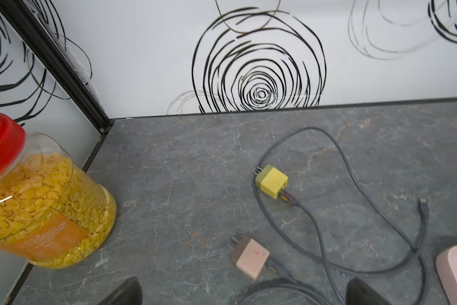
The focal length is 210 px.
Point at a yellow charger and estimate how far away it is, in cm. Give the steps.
Position in the image: (270, 182)
Endpoints: (258, 172), (282, 189)
Apparent size = sqrt((282 - 258)^2 + (189 - 172)^2) = 29 px
Actual size ≈ 4.9 cm
Depth = focal length * actual size / apparent size = 210 * 4.9 / 29 = 35.5 cm
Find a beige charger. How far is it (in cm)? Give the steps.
Position in the image: (250, 261)
Endpoints: (235, 246), (263, 267)
Apparent size = sqrt((263 - 235)^2 + (267 - 246)^2) = 35 px
Actual size ≈ 4.6 cm
Depth = focal length * actual size / apparent size = 210 * 4.6 / 35 = 27.6 cm
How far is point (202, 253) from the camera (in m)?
0.332
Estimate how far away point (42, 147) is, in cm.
28.5
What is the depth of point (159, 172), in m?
0.434
